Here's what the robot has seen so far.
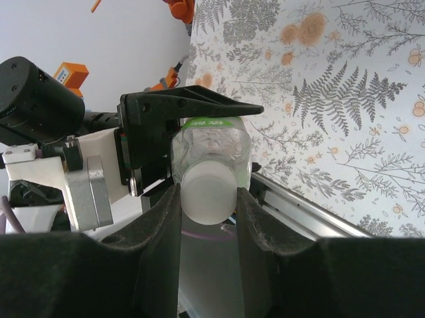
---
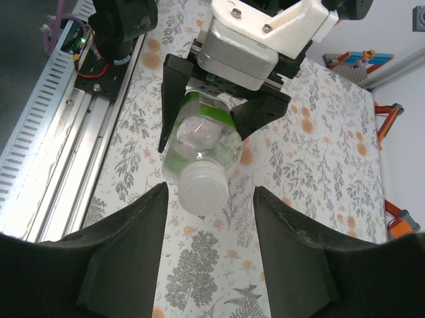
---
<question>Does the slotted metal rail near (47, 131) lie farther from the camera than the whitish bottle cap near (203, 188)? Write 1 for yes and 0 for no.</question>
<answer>1</answer>
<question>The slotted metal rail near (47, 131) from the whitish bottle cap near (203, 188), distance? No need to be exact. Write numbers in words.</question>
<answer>three hundred fifty-four millimetres</answer>
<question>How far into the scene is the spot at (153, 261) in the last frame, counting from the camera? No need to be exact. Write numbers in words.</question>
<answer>one hundred fifteen millimetres</answer>
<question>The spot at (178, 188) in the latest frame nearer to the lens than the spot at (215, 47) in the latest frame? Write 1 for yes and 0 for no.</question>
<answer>0</answer>
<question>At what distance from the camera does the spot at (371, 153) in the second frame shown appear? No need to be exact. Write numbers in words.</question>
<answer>seven hundred fifty-two millimetres</answer>
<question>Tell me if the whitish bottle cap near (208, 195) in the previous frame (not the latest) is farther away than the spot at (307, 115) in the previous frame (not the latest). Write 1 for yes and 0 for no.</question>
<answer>0</answer>
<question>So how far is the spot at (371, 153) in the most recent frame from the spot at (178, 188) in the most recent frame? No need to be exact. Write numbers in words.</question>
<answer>seven hundred sixty millimetres</answer>
